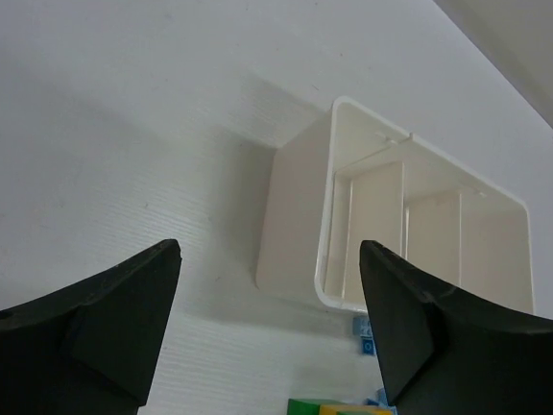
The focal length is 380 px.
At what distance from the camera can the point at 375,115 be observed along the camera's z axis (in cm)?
26.9

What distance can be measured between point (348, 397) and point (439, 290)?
28.0cm

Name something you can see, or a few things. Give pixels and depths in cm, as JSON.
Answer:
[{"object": "white three-compartment plastic tray", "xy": [292, 221], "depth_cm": 26.1}]

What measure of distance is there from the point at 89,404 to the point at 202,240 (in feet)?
0.646

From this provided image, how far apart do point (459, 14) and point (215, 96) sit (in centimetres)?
47.6

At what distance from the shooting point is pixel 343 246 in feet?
1.146

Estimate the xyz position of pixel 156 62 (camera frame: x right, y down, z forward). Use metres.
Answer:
(-0.089, -0.107, 0.281)

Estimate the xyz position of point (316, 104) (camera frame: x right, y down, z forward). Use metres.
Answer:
(0.039, -0.101, 0.367)

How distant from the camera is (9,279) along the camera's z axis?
0.696 feet

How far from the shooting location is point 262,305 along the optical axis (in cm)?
29.7

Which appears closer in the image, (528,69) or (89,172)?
(89,172)

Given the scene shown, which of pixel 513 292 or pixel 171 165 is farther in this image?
pixel 513 292

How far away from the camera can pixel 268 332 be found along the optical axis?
296 millimetres

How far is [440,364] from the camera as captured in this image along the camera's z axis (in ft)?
0.246

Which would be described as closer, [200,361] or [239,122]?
[200,361]

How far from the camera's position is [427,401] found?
8.2cm

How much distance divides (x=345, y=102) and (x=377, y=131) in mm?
44

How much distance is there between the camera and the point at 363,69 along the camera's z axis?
0.417 meters
